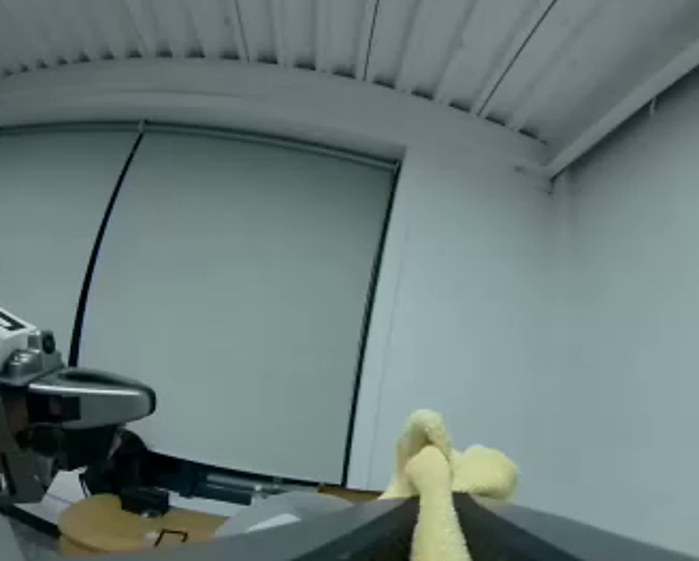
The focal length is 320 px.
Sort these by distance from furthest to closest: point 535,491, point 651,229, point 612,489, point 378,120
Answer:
point 378,120 > point 535,491 > point 651,229 > point 612,489

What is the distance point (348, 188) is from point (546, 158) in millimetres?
1329

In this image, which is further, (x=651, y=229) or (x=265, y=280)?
(x=265, y=280)

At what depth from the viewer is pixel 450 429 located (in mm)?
1510

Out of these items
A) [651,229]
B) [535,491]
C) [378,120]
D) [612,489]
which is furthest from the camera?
[378,120]

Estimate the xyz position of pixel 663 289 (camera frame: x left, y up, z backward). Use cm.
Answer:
(-124.3, 2.0, -90.1)

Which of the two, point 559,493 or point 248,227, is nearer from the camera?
point 559,493

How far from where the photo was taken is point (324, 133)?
2.043 metres

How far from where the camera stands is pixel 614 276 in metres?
1.221

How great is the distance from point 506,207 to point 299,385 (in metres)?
1.641

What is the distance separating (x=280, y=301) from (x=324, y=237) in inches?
17.94

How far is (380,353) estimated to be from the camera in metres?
1.635

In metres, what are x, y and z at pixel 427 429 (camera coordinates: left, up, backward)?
(-0.030, -0.061, -0.120)

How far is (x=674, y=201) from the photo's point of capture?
917 millimetres

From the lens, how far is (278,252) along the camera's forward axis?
1.961 metres

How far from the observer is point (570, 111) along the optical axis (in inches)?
62.14

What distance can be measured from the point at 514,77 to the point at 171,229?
2176 mm

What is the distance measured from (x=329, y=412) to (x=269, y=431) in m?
0.347

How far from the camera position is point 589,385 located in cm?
120.5

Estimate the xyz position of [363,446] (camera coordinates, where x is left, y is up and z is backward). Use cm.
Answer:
(-3.6, -82.8, -149.8)

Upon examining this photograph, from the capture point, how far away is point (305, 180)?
209.8cm

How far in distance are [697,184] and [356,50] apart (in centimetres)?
191.2

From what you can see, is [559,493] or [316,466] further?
[316,466]
